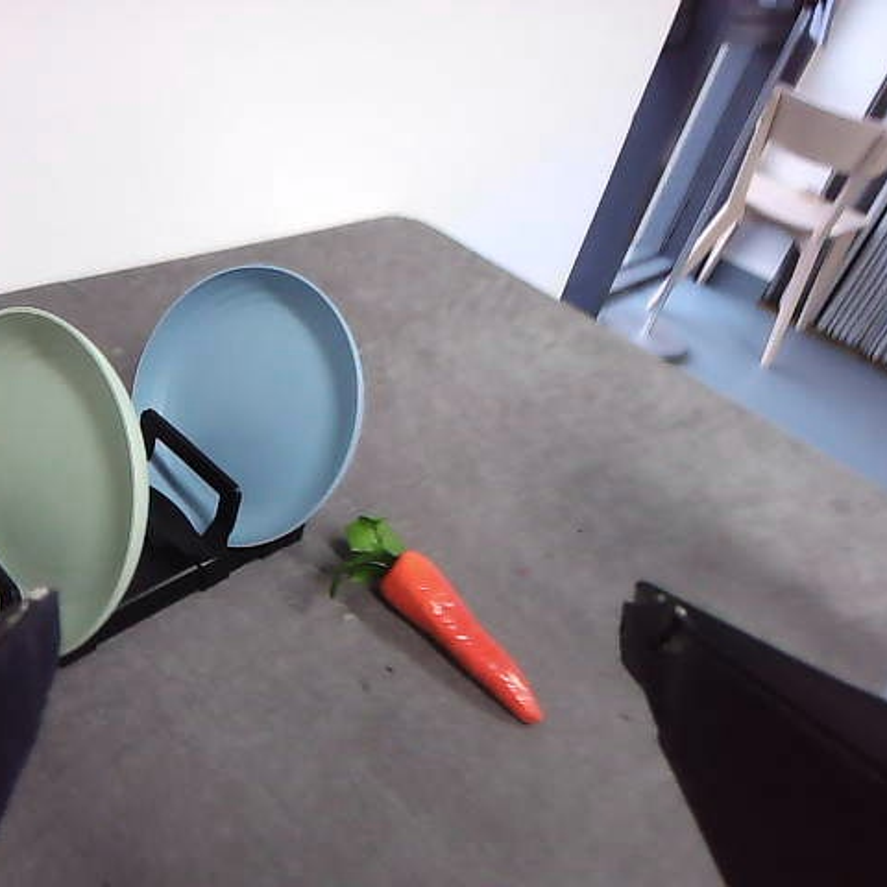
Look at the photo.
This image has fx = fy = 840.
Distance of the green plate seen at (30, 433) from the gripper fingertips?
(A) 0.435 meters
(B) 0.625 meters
(A) 0.435 meters
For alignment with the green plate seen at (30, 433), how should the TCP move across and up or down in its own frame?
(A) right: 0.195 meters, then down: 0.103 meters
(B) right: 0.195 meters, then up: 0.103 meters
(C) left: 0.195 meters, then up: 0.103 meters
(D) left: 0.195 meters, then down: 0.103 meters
(D) left: 0.195 meters, then down: 0.103 meters
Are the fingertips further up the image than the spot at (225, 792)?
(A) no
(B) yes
(B) yes
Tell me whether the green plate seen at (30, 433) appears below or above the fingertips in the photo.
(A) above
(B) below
(A) above
